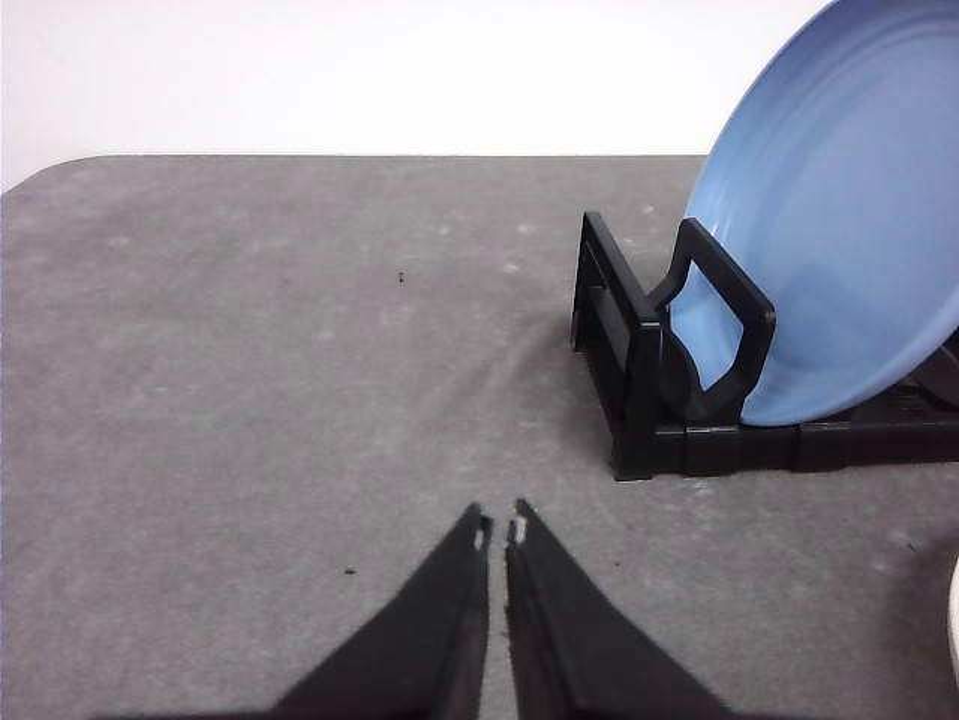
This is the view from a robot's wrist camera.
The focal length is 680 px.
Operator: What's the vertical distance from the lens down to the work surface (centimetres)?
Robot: It's 20.6 cm up.
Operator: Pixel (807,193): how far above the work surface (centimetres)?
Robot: Its height is 9.6 cm.
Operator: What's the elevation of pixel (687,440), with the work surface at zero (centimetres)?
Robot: Its height is 1.8 cm.
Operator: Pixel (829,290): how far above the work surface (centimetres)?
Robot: It's 6.9 cm up.
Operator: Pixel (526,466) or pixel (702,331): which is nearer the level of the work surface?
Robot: It's pixel (526,466).
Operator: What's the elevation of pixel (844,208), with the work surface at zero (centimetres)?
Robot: Its height is 9.9 cm.
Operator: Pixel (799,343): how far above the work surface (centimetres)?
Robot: It's 4.4 cm up.
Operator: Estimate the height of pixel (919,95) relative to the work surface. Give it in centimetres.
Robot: It's 14.9 cm up.
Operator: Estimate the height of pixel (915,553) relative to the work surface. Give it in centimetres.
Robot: It's 0.0 cm up.
